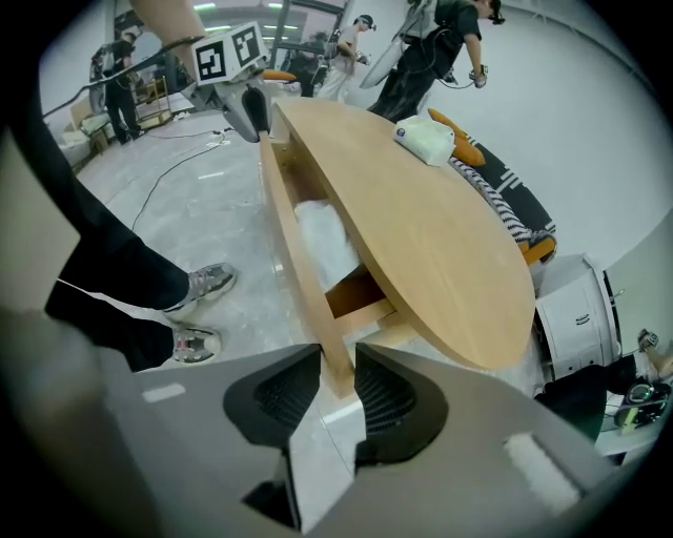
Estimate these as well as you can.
- distance camera to the spot at pixel 474,348 (metres): 0.10
- the spot at pixel 474,348 distance from the spot at pixel 262,227 (metres): 0.72
- the spot at pixel 244,282 z distance from camera (metres): 0.51
- closer one (the spot at pixel 343,118, the spot at pixel 262,227): spot at pixel 343,118
